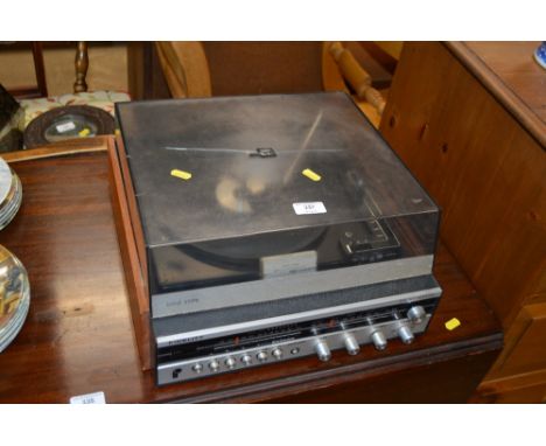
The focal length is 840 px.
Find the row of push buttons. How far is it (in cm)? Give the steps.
Pixel: (243, 360)
Endpoints: (191, 369), (299, 349)
Size in pixels = √((299 − 191)² + (369 − 349)²) = 110 px
True size ≈ 13.8 cm
Distance = focal length × true size ÷ size in pixels = 840 × 13.8 ÷ 110 = 105.4 cm
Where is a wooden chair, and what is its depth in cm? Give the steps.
Pixel: (265, 70)
Endpoints: (160, 61), (370, 77)
Size in pixels = √((370 − 160)² + (77 − 61)²) = 211 px
True size ≈ 47.4 cm
Distance = focal length × true size ÷ size in pixels = 840 × 47.4 ÷ 211 = 188.7 cm
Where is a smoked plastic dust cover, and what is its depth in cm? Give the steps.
Pixel: (266, 188)
Endpoints: (131, 174), (436, 207)
Size in pixels = √((436 − 131)² + (207 − 174)²) = 307 px
True size ≈ 39.6 cm
Distance = focal length × true size ÷ size in pixels = 840 × 39.6 ÷ 307 = 108.4 cm
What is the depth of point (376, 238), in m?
1.075
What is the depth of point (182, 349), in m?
1.026
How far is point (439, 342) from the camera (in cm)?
115.5
